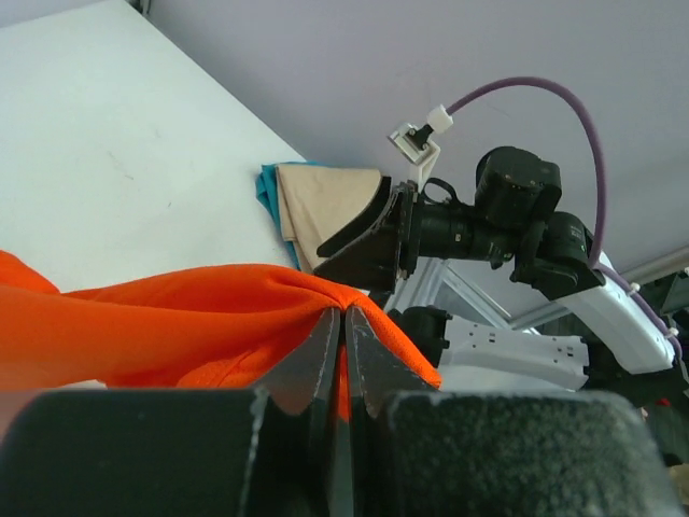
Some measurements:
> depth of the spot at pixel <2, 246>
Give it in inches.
19.4
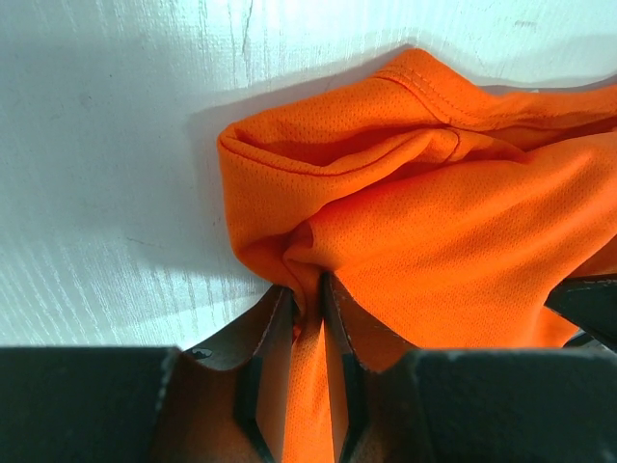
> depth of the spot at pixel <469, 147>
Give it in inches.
5.5
